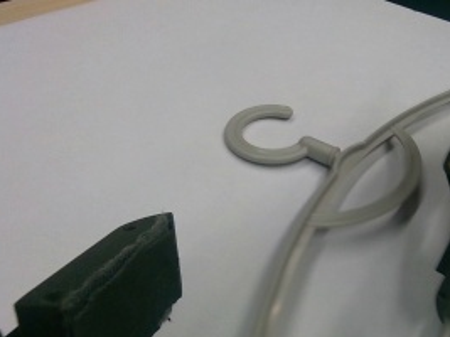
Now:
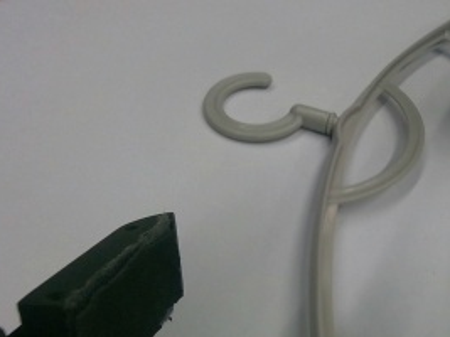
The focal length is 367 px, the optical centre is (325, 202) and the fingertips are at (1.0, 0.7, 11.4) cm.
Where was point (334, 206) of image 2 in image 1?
[311, 229]
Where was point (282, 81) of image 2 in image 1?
[301, 114]
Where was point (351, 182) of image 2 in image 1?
[337, 211]
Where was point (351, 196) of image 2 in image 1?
[328, 222]
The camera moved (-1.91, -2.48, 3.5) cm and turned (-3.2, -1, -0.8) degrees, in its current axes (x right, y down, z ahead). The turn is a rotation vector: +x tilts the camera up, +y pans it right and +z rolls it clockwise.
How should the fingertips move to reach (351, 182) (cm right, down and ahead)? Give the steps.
In image 1: (337, 211)
Lens distortion: small
Corrected for the turn = (337, 211) rotated by (3.2, 1, 0.8) degrees = (343, 191)
Parallax in y = 191 - 182 = 9 px, too small to triangulate
Estimated depth ≈ 21.0 cm
Right of the camera = (x - centre x) * depth / focal length = (351 - 325) * 21.0 / 367 = 1.5 cm
Down from the camera = (y - centre y) * depth / focal length = (182 - 202) * 21.0 / 367 = -1.1 cm
From the fingertips = (right, down, depth) - fingertips = (1.5, -1.1, 21.0) - (1.0, 0.7, 11.4) = (0.5, -1.8, 9.6) cm
Between the fingers? no
